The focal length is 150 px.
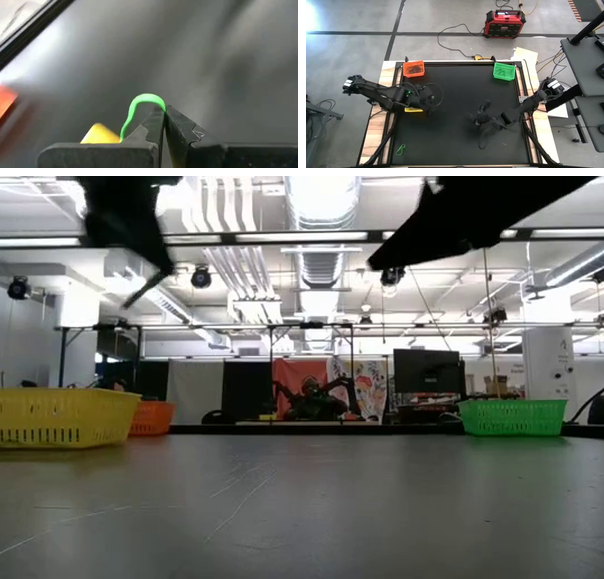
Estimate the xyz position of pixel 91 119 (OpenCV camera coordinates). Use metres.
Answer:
(-0.113, 0.066, 0.292)

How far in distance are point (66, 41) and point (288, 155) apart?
395 mm

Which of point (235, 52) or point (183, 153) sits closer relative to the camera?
point (183, 153)

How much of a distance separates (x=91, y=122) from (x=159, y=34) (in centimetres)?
23.3

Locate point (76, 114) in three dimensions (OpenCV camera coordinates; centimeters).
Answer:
(-14.6, 5.6, 29.6)

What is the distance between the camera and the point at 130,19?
1.158 feet

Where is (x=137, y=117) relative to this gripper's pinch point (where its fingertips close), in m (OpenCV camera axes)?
(-0.034, 0.042, 0.180)

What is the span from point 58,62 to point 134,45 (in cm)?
16.9

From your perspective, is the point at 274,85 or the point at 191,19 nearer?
the point at 274,85

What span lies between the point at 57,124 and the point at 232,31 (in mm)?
419

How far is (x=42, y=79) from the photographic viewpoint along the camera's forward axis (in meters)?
0.317

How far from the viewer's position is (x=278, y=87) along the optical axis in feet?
0.982

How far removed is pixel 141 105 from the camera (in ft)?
0.968

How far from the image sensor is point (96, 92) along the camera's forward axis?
1.005 feet

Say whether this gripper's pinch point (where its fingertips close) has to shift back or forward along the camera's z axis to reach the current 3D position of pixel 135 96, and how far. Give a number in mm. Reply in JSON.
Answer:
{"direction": "forward", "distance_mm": 192}

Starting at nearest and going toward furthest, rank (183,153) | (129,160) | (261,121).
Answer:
1. (129,160)
2. (183,153)
3. (261,121)

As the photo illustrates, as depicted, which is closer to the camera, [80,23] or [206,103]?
[206,103]

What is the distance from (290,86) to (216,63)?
0.498 feet

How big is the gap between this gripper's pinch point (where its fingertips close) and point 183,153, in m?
0.048

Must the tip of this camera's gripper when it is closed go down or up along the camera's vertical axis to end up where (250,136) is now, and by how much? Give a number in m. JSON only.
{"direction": "down", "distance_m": 0.075}

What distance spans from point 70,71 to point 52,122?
10.8 centimetres

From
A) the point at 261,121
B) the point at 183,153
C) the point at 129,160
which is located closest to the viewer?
the point at 129,160

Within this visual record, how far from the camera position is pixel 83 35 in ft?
1.127

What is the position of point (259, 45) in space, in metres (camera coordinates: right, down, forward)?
(0.238, -0.086, 0.326)

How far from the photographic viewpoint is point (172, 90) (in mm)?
302

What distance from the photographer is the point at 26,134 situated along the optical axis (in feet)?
0.949

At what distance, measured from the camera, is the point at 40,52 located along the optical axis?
33.5 cm
